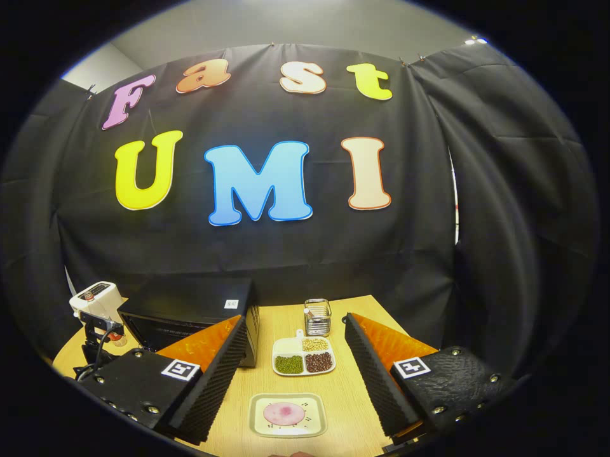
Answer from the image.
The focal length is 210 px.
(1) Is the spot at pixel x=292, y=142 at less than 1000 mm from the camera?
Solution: Yes
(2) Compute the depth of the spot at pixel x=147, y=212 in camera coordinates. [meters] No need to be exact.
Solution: 0.55 m
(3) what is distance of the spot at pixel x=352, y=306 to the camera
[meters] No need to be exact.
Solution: 0.67 m
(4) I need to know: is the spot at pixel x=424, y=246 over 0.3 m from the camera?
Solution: Yes
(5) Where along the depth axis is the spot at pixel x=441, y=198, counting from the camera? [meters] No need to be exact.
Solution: 0.66 m
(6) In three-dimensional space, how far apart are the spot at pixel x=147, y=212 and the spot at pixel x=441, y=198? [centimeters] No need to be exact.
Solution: 108 cm
